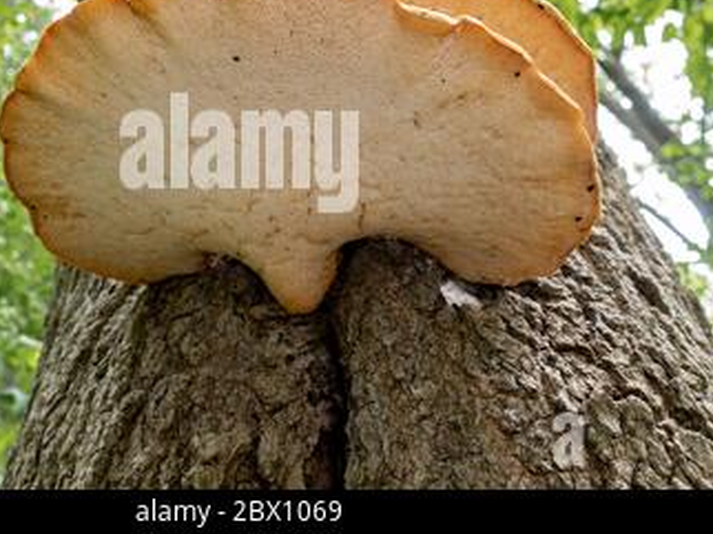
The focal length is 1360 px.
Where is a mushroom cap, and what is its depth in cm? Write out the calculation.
Pixel: (286, 56)
Endpoints: (3, 109), (592, 153)
Apparent size = sqrt((592 - 3)^2 + (153 - 109)^2) = 591 px
True size ≈ 27.0 cm
Distance = focal length * true size / apparent size = 1360 * 27.0 / 591 = 62.1 cm
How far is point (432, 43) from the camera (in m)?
0.58
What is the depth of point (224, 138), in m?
0.63
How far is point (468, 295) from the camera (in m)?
0.68
